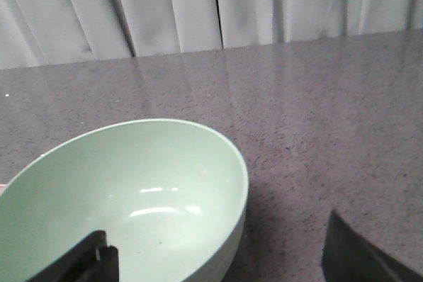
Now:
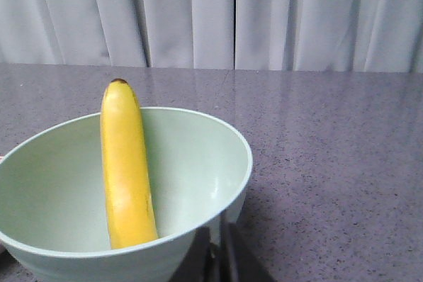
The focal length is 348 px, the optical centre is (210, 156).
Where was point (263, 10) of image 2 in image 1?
out of view
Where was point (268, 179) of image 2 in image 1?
[270, 173]
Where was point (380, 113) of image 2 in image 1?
[380, 81]
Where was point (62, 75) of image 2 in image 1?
[47, 78]
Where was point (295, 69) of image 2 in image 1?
[287, 40]
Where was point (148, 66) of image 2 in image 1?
[133, 56]
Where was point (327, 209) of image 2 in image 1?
[335, 200]
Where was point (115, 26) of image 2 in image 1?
[92, 19]
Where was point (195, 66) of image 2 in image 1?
[182, 50]
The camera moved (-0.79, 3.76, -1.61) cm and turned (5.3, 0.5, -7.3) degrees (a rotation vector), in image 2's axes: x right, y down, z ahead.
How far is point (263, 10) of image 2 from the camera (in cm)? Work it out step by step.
Same point in image 1: out of view, so can't triangulate
Estimated depth ≈ 68.0 cm
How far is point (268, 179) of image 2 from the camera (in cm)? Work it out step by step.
Same point in image 1: (270, 173)
Lens distortion: small
With the camera's turn undone = (270, 173) rotated by (-5.3, -0.5, 7.3) degrees = (263, 213)
Disparity in y = 213 - 179 = 34 px
Pixels from centre = 213 - 156 = 57 px
Depth = (focal length · move down - pixels from centre · move ahead) / disparity = (348 · 3.76 - 57 · (-1.61)) / 34 = (1308.48 - (-91.77)) / 34 = 1400.25 / 34 = 41.2 cm
